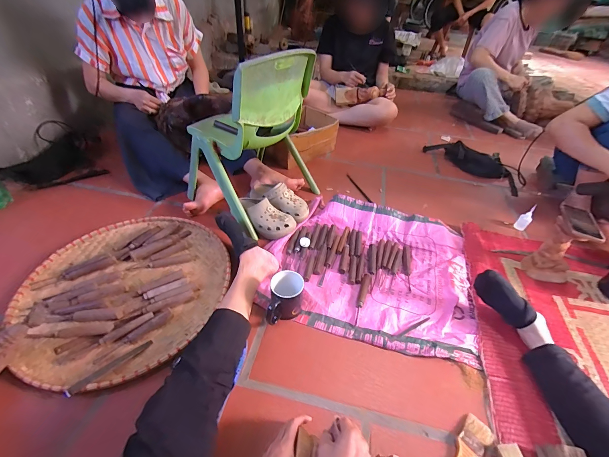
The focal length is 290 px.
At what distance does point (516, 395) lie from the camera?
622mm

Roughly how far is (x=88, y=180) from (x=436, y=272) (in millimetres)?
1280

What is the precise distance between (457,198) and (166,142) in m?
1.182

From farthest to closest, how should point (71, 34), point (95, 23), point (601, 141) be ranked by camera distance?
1. point (71, 34)
2. point (95, 23)
3. point (601, 141)

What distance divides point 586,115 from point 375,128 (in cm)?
86.9

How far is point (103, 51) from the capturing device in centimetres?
112.5

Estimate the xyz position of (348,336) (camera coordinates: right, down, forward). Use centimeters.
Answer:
(10.5, 25.7, 68.9)

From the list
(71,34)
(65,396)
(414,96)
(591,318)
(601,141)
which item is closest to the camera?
(65,396)

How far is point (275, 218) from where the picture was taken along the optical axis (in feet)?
2.998

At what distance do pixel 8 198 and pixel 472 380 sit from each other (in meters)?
1.446

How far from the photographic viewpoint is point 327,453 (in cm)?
42.3

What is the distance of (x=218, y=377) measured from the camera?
51.9 centimetres

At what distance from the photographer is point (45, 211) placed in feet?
3.236

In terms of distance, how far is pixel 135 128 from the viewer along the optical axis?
1.036 m

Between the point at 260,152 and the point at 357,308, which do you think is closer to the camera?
the point at 357,308

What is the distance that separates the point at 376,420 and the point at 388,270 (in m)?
0.392

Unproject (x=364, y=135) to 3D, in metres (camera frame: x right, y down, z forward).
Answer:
(0.334, -0.512, 1.599)

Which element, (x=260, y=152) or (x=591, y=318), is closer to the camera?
(x=591, y=318)

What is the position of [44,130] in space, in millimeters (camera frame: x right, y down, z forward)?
(-1095, -411, 1215)

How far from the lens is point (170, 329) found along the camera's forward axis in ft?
2.213

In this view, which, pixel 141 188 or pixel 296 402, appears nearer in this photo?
pixel 296 402

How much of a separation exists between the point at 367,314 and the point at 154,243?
0.640 metres

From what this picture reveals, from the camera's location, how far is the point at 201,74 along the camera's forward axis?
4.333 feet
